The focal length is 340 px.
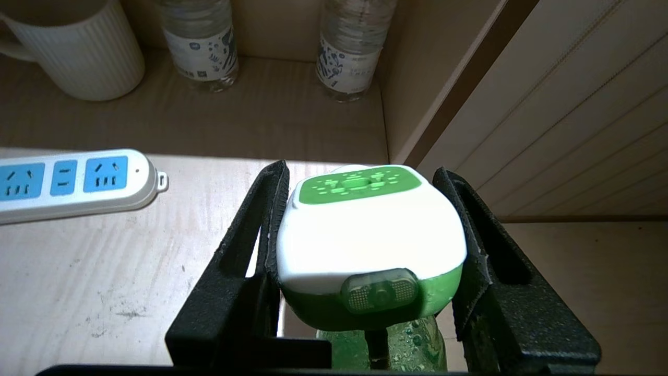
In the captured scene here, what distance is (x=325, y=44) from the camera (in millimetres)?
336

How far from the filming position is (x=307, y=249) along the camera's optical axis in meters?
0.076

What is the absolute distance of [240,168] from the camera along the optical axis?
347mm

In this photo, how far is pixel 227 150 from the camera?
0.352 meters

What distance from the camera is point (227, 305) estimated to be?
69mm

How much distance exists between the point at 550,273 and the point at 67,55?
4.280 ft

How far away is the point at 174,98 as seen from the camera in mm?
365

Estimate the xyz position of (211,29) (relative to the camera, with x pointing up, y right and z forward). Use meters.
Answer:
(0.146, -0.111, 0.305)

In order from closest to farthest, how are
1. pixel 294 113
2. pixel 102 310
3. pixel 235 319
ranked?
pixel 235 319 < pixel 102 310 < pixel 294 113

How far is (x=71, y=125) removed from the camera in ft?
1.110

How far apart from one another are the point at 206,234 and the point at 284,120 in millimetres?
150

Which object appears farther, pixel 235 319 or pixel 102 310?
pixel 102 310

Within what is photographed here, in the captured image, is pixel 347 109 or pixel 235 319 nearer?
pixel 235 319

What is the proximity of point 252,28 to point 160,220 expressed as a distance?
0.735ft

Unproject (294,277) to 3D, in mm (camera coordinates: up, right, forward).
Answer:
(-20, -9, 75)

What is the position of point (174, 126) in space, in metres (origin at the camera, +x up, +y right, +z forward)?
(0.066, -0.168, 0.353)

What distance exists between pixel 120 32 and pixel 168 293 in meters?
0.246

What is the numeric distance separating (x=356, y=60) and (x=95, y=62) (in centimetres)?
24.8

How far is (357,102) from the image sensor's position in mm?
403

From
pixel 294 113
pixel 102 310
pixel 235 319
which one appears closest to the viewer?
pixel 235 319

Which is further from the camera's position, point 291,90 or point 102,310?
point 291,90

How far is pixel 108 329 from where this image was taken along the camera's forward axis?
26.7cm

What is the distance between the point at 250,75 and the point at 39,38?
189 millimetres
